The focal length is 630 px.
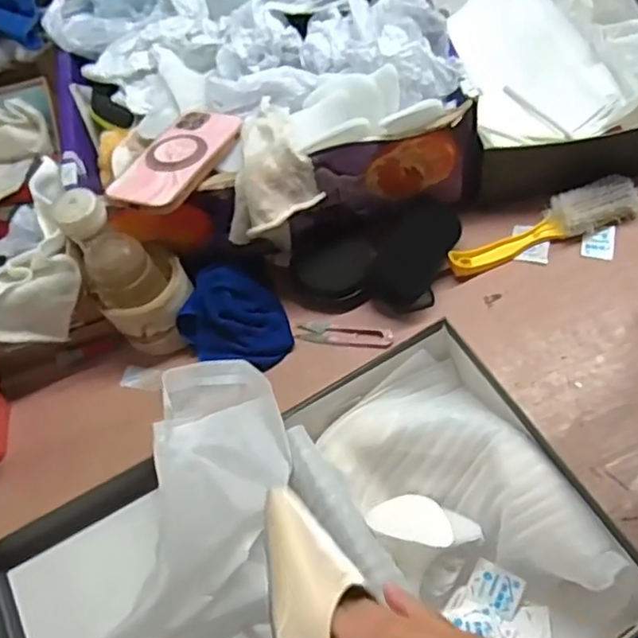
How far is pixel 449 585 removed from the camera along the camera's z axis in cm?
50.5

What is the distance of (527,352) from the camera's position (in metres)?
0.631

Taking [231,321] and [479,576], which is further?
[231,321]

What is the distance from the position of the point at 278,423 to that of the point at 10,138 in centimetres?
49.0

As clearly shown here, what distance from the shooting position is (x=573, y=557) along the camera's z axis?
17.61 inches

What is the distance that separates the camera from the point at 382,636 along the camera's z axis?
1.135ft

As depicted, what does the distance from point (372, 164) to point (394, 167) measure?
2.5cm

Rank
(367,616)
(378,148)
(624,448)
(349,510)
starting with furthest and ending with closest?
(378,148) > (624,448) > (349,510) > (367,616)

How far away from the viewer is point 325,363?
666 mm

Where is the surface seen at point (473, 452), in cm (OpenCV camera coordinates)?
(13.1, 11.2, 51.3)

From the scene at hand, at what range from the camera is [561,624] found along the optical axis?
0.483 m

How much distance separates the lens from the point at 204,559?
446mm

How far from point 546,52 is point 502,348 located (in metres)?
0.391

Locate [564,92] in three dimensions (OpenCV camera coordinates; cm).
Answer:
(30.3, -27.7, 75.5)

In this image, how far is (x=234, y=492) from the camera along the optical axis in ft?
1.489

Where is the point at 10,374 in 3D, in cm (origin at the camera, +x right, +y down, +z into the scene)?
(-30.2, 5.8, 68.3)

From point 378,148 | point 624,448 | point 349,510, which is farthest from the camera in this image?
point 378,148

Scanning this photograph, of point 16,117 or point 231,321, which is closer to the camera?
point 231,321

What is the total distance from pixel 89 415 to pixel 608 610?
0.538 meters

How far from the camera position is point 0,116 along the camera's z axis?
0.764 meters

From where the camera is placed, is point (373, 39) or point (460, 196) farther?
point (460, 196)

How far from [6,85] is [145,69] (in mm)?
191

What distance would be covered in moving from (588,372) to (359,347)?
23.6 centimetres
